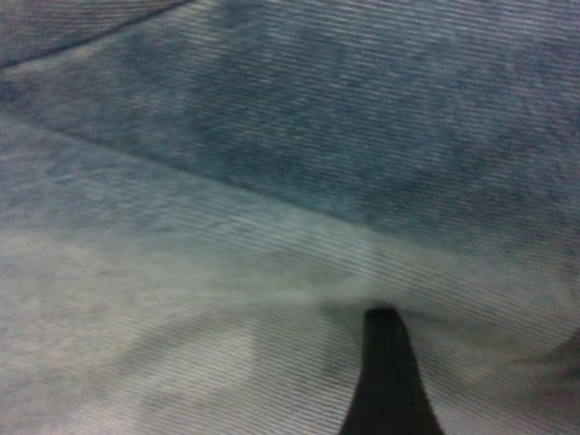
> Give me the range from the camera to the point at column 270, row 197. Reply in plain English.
From where the picture was taken, the point at column 270, row 197 is about 0.123 m away.
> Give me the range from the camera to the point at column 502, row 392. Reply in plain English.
From where the picture was taken, the point at column 502, row 392 is about 0.128 m away.
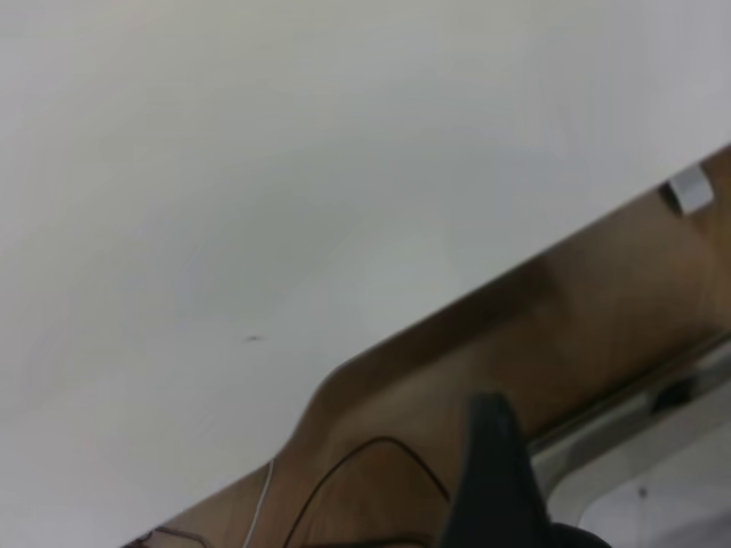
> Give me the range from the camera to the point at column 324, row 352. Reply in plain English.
From where the picture was taken, the point at column 324, row 352 is about 0.342 m away.
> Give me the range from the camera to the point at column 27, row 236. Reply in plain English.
From where the picture was taken, the point at column 27, row 236 is about 0.356 m away.
